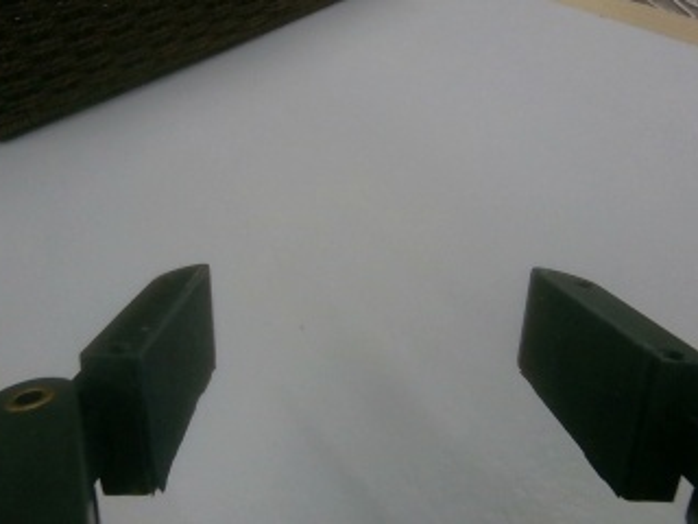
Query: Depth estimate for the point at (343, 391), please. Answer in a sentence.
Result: Looking through the camera, the point at (343, 391) is about 19.8 centimeters away.
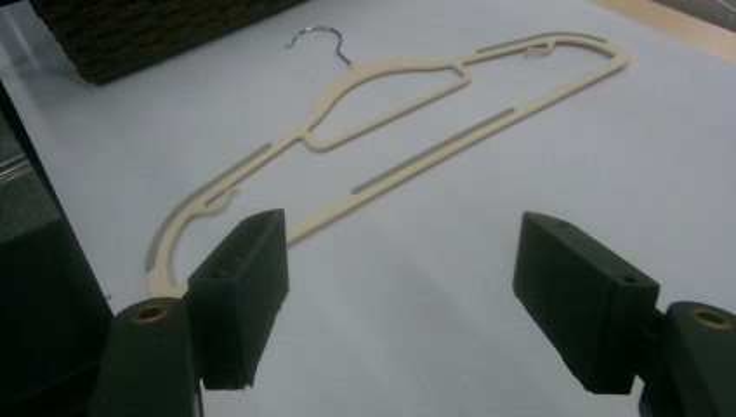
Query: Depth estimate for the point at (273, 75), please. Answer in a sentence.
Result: Looking through the camera, the point at (273, 75) is about 32.9 centimeters away.
